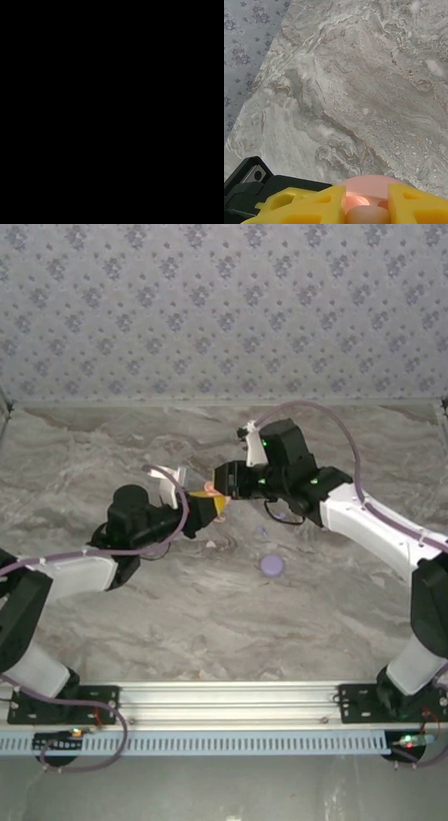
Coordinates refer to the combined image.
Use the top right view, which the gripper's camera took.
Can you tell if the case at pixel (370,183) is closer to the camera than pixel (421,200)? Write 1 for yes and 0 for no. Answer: 0
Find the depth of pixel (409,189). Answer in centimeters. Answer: Approx. 8.3 cm
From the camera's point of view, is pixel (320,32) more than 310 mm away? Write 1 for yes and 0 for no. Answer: 1
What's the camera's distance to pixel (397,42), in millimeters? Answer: Approx. 355 mm
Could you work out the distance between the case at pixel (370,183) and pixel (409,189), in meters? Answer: Approx. 0.025 m
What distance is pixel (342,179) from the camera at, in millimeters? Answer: Approx. 355 mm
